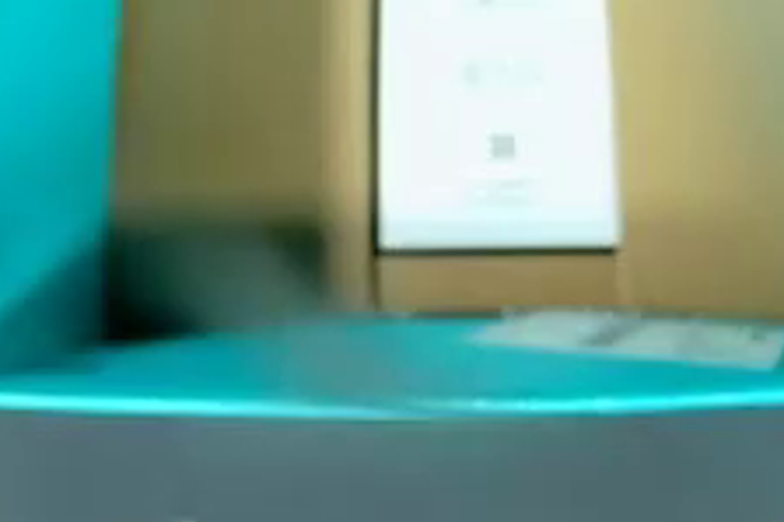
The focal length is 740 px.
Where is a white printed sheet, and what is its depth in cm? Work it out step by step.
Pixel: (498, 92)
Edges: (379, 89), (610, 89)
Size in the image = 610 - 379 = 231 px
Real size ≈ 11.1 cm
Distance = focal length * real size / size in the image = 740 * 11.1 / 231 = 35.6 cm
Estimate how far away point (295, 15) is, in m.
0.34
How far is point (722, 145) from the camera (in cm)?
34.3
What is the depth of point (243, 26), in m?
0.34
